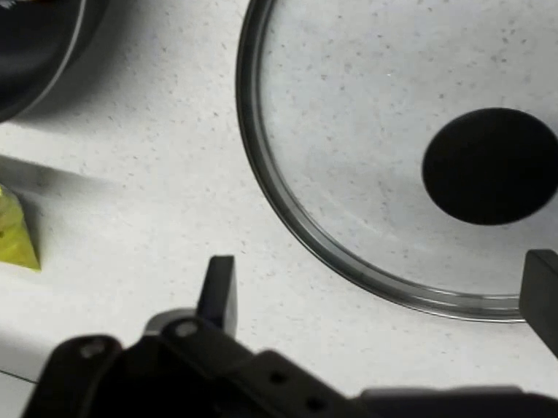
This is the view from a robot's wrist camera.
Q: Tell me the distance between the surface at (82,308) and the black knob at (493,166). [m]
A: 0.390m
Q: Looking at this photo, what's the depth of the black knob at (493,166)? [m]
A: 0.238m
Q: What is the direct line distance between the surface at (60,89) and the surface at (399,244)? [m]
A: 0.253m
Q: Need to know the nearer one: the surface at (175,93) or the surface at (82,308).
A: the surface at (175,93)
Q: How far away does the surface at (60,89) sit from the point where this was shot? [m]
A: 0.370m
Q: What's the distance from my viewpoint to the surface at (20,100)? [m]
A: 0.314m
Q: Find out if the surface at (389,379) is farther than 0.2m from the camera
A: yes
